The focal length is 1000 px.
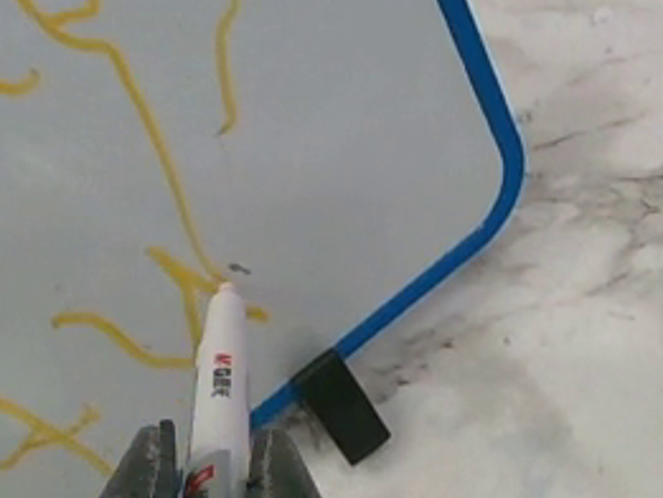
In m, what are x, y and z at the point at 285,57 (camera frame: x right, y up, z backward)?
(-0.009, 0.037, -0.197)

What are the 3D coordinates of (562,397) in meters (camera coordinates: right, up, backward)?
(0.058, -0.038, -0.252)

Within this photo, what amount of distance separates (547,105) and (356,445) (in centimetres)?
11.3

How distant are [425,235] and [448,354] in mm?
40

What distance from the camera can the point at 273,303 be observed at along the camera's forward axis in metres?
0.226

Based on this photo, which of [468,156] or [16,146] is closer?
[16,146]

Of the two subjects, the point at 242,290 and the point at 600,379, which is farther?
the point at 600,379

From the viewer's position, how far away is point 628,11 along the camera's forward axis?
298 millimetres

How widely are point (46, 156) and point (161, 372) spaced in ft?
0.195

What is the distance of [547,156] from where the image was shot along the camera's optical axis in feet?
0.926

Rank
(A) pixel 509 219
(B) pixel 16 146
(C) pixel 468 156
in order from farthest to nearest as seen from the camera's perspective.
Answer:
(A) pixel 509 219
(C) pixel 468 156
(B) pixel 16 146

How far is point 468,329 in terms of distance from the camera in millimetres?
264

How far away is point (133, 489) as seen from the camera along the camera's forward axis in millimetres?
116

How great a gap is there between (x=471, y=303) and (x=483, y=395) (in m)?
0.026

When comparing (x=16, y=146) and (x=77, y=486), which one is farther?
(x=77, y=486)

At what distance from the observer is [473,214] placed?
243mm

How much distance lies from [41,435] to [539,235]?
141 mm

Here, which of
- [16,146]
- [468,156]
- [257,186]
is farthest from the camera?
[468,156]

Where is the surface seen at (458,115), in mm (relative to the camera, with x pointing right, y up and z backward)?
(28, 29, -226)

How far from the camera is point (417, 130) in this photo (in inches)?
8.76

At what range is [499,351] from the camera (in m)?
0.260

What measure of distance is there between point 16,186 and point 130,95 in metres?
0.027

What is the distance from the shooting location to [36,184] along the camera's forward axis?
0.183 metres
